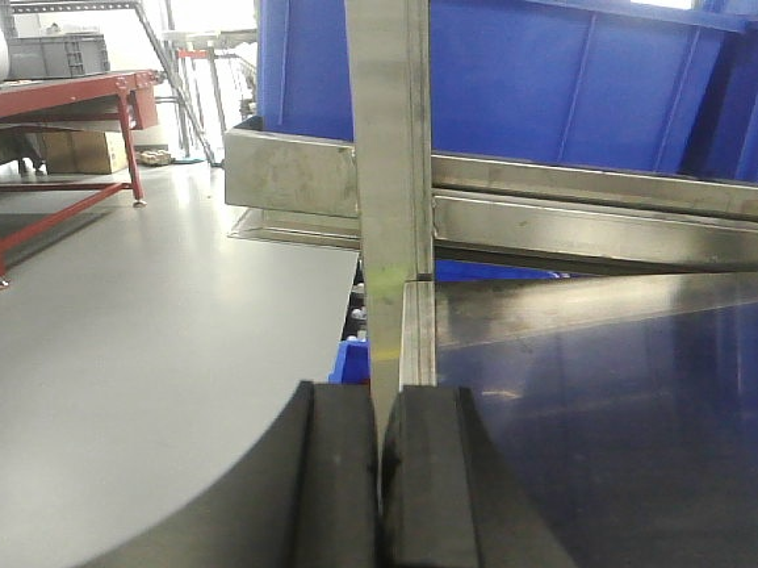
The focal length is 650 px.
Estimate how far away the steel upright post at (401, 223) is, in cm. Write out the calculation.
Physical size ≈ 6.2 cm
Endpoints: (360, 224), (431, 223)
Size in pixels = √((431 - 360)² + (224 - 223)²) = 71 px
Distance = focal length · physical size / size in pixels = 650 · 6.2 / 71 = 56.8 cm
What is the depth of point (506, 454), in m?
0.366
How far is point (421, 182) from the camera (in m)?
0.553
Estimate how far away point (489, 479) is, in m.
0.087
